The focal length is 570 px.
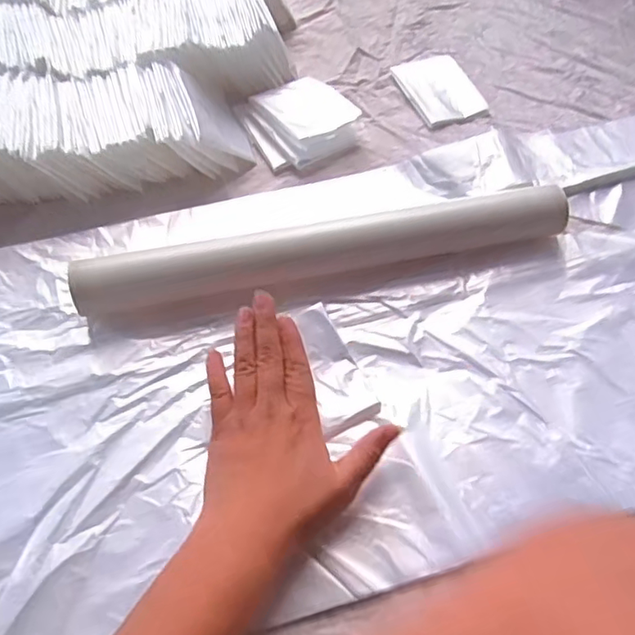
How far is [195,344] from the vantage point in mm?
404

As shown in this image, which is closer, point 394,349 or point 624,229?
point 394,349

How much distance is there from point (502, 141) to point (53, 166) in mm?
359

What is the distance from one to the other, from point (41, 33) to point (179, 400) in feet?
1.155

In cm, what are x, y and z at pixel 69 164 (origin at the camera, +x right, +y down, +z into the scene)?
(-19.1, -11.8, 44.2)

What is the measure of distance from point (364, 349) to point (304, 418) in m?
0.079

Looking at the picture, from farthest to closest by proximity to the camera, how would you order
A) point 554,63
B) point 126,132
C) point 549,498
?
1. point 554,63
2. point 126,132
3. point 549,498

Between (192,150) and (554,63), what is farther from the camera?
(554,63)

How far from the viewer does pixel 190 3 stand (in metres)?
0.517

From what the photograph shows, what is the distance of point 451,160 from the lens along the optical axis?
47.5cm

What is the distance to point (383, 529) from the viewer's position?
34.5cm

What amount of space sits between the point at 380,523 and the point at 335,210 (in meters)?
0.242

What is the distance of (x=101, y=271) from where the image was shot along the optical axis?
0.396m

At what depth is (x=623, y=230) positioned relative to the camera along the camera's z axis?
0.455 meters

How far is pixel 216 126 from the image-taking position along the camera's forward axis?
1.552 feet

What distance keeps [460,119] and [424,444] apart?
1.011ft

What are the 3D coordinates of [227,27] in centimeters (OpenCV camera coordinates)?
(-7.8, -25.3, 50.0)

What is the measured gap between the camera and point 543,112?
0.529m

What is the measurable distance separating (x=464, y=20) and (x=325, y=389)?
43.8 cm

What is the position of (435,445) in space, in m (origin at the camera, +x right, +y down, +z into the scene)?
(0.076, 0.083, 0.371)

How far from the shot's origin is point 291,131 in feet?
1.575

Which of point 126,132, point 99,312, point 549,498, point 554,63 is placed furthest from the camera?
point 554,63

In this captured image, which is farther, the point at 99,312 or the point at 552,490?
the point at 99,312
